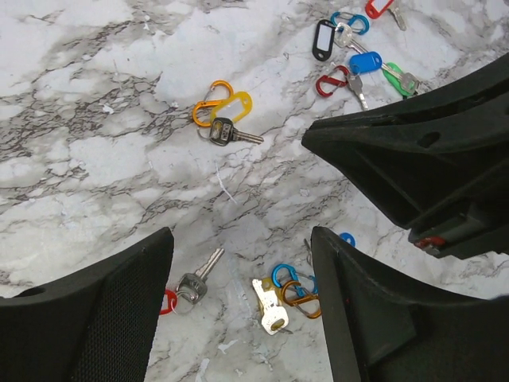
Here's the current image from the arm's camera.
Prompt: If a reach ended at the red carabiner at <326, 79> instead of the orange clip at <203, 103>, which way must the arm go to fix it, right or left?
Response: left

Prompt: If I tell someone standing where the camera is to look left of the orange clip at <203, 103> to find the red carabiner at <326, 79>, is that correct advice?
Response: no

